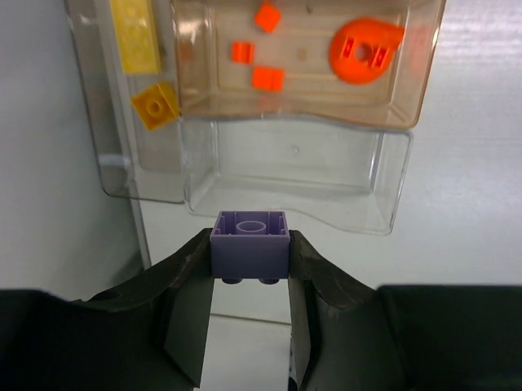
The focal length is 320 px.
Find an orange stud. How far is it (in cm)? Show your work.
Pixel: (364, 45)
Endpoints: (334, 35), (391, 62)
Apparent size = √((391 - 334)² + (62 - 35)²) = 63 px
Physical size ≈ 4.7 cm
Depth = focal length · physical size / apparent size = 320 · 4.7 / 63 = 23.9 cm
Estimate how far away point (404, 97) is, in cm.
21.6
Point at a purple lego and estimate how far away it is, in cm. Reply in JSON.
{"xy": [249, 240], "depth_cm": 12.9}
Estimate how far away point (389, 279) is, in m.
0.328
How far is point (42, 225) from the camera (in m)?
0.334
